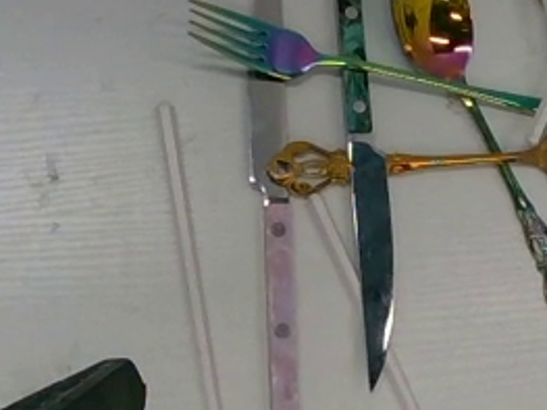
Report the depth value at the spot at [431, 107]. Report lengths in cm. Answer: About 40.2 cm.
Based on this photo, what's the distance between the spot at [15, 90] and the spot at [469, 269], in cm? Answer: About 21.9 cm.
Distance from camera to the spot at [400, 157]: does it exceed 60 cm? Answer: No.
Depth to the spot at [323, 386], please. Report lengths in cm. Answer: About 36.9 cm.
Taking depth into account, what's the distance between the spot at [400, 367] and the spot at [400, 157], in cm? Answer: About 10.0 cm.
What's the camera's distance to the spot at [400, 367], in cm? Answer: About 37.6 cm.
